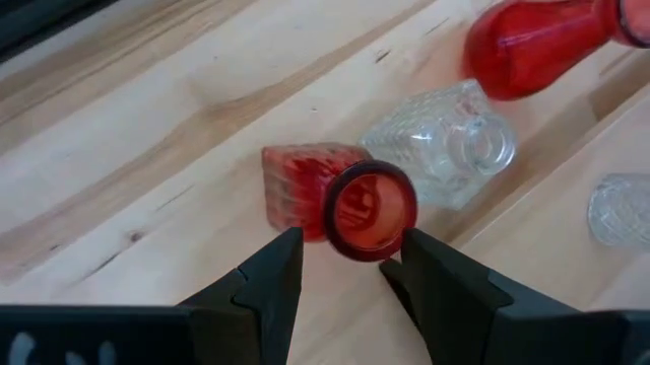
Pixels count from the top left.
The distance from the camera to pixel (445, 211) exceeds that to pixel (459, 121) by 9.1cm.
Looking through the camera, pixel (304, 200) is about 14.2cm away.
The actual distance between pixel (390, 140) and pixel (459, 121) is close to 3.8cm.
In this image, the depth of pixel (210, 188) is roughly 20.4cm.
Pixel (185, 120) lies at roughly 19.7cm from the camera.
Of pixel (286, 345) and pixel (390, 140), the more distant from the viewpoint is pixel (390, 140).
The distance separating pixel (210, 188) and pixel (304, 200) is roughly 8.8cm.
